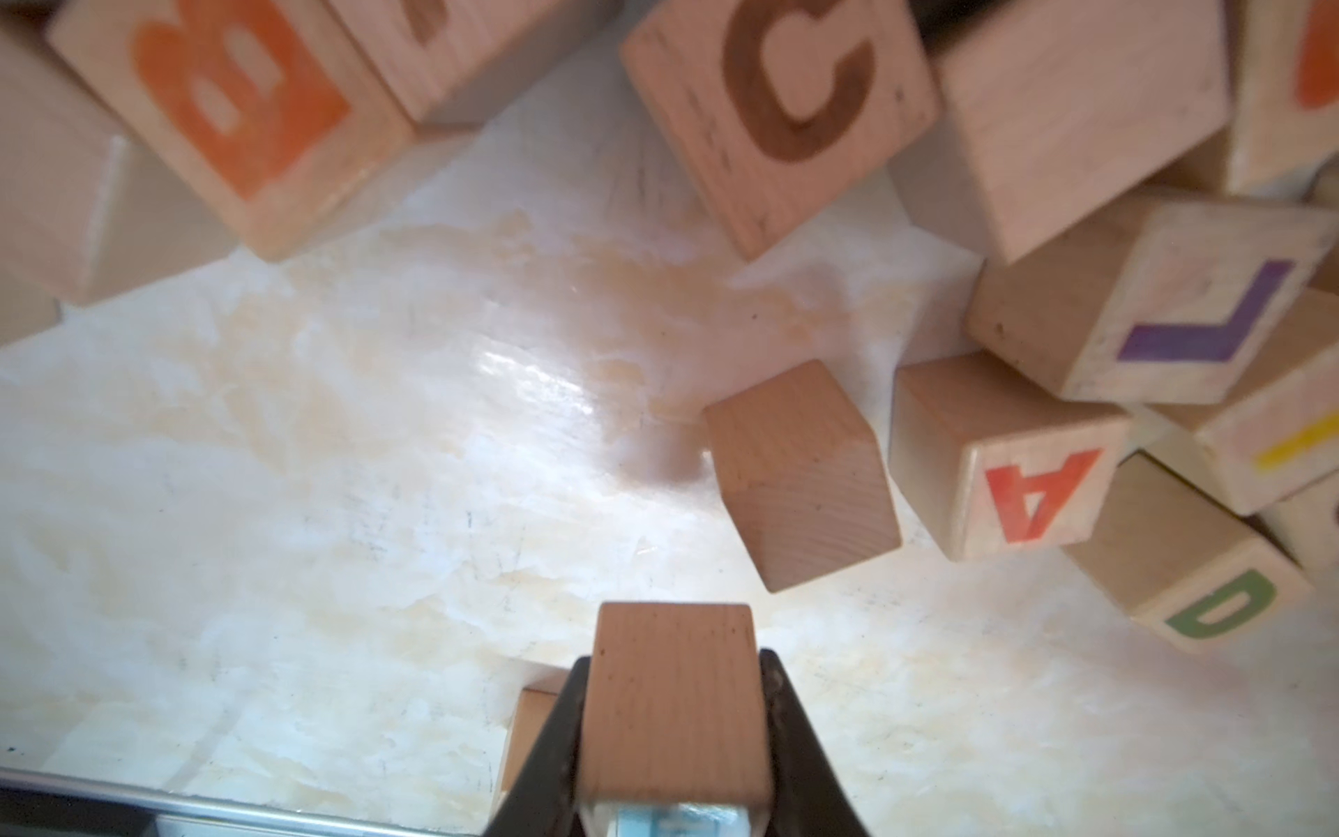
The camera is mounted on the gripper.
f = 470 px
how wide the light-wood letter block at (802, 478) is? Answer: The light-wood letter block at (802, 478): about 2.9 cm.
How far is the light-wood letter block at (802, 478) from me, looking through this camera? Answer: Roughly 8.5 cm from the viewpoint.
